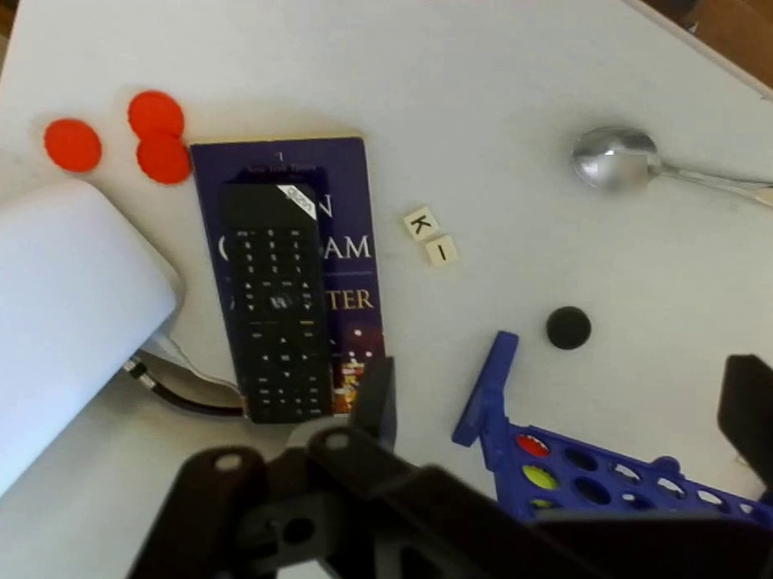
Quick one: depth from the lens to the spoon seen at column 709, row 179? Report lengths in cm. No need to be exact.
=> Maybe 40 centimetres.
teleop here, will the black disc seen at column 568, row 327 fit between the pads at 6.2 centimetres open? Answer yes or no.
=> Yes.
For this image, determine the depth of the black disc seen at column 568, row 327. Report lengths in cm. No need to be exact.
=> I'd estimate 44 centimetres.
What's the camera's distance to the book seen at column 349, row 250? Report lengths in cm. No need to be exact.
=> The depth is 39 centimetres.
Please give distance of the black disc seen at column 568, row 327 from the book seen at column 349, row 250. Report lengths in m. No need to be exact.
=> Close to 0.17 metres.
